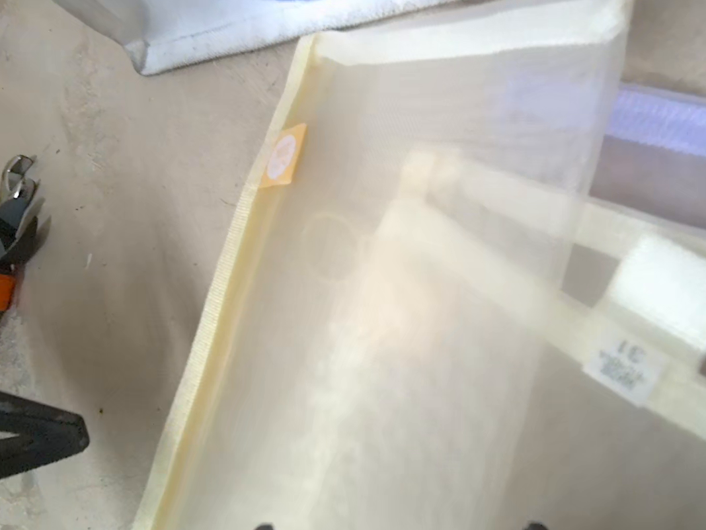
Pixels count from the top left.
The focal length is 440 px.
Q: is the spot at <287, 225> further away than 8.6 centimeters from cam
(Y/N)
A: Y
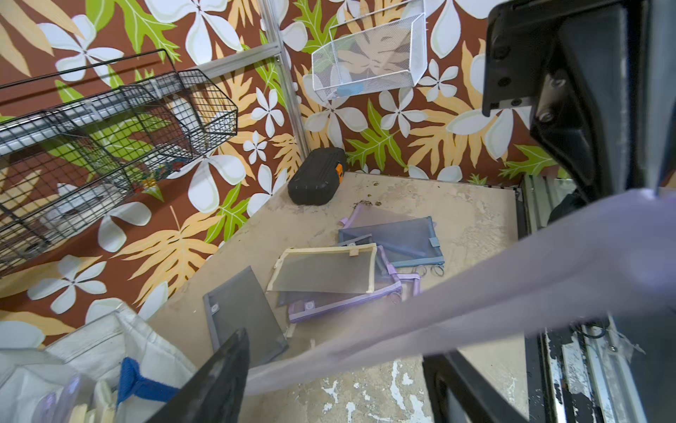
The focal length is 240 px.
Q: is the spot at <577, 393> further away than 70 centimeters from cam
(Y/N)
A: N
